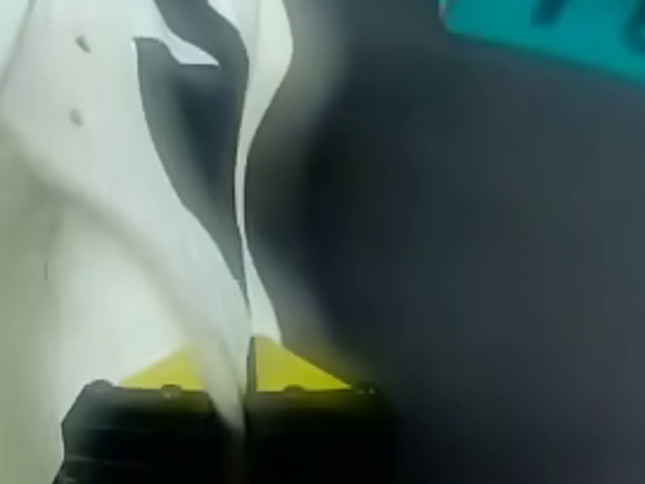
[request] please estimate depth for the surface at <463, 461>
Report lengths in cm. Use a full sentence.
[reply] From where the picture was taken, the surface at <463, 461> is about 22.4 cm away.
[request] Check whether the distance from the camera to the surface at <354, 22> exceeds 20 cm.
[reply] yes
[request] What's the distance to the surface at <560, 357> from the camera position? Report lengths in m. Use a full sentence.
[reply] From the lens, the surface at <560, 357> is about 0.237 m away.
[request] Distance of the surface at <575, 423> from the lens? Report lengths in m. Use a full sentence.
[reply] The distance from the camera to the surface at <575, 423> is 0.229 m.
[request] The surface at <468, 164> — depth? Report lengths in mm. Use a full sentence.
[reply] Looking through the camera, the surface at <468, 164> is about 259 mm away.
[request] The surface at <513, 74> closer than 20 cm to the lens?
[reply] no
